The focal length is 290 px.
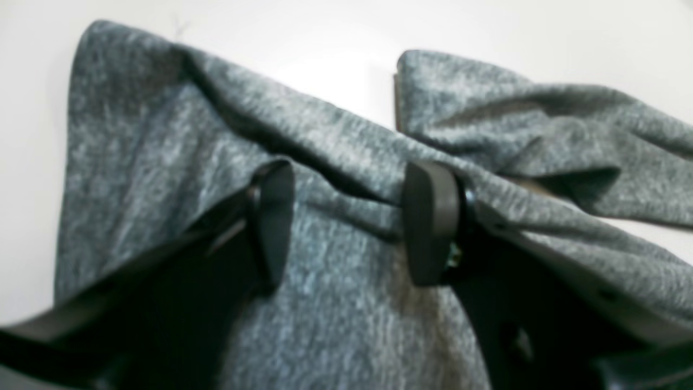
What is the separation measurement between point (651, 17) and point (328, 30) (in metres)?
0.228

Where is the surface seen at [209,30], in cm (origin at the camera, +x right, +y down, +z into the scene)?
(-7.1, -8.3, 14.4)

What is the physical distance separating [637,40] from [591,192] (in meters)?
0.125

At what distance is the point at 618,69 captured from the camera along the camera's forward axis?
176mm

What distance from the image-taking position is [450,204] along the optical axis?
8.4cm

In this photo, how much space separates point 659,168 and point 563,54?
0.269 ft

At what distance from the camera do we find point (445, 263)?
8.8 centimetres

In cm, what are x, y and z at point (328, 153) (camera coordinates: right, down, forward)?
(-1.0, -1.8, 12.0)

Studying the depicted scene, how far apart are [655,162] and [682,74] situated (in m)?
0.081

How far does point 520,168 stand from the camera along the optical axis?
5.34 inches

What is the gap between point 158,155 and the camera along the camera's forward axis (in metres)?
0.112

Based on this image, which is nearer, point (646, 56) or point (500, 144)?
point (500, 144)

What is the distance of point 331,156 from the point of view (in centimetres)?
11.9

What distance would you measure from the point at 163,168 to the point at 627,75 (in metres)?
0.256

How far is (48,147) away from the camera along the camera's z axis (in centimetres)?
11.2

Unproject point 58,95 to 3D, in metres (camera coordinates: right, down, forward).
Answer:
(-0.123, -0.043, 0.120)

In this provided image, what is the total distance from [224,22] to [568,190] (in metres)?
0.194

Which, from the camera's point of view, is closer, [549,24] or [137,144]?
[137,144]

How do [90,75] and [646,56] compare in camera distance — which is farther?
[646,56]

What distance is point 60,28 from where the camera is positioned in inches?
5.18

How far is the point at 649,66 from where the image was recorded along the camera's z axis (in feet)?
0.594
